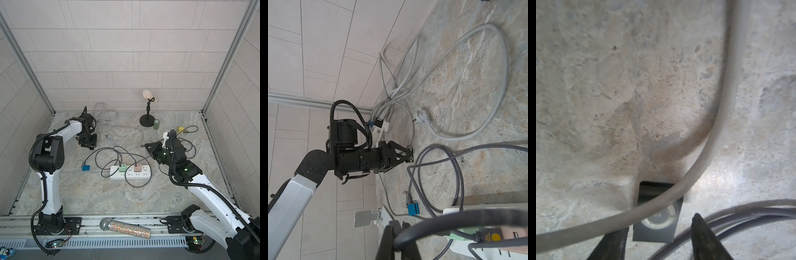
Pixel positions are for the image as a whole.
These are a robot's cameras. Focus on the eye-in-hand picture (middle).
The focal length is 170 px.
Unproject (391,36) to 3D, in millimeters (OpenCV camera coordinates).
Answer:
(-22, -281, 548)

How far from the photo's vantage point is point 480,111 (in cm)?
31.3

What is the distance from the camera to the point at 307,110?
0.793 meters

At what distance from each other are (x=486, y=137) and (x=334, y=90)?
2.183 feet

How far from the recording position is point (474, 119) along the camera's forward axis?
1.053 feet

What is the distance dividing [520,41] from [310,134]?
797 millimetres

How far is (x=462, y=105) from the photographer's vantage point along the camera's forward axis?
13.82 inches

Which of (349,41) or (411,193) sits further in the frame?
(349,41)

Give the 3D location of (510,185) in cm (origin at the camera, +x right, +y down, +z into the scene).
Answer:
(17.4, 8.1, 25.4)

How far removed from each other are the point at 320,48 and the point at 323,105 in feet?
1.029

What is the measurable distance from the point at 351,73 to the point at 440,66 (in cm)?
39.5

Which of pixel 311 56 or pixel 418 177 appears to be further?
pixel 311 56

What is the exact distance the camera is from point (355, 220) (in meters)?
0.595

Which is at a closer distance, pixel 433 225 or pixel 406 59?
pixel 433 225

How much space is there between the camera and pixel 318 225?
26.31 inches

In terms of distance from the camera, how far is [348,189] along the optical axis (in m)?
0.761

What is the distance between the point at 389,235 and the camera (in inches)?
3.18

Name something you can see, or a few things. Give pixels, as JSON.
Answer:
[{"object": "dark cable", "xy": [485, 213]}]
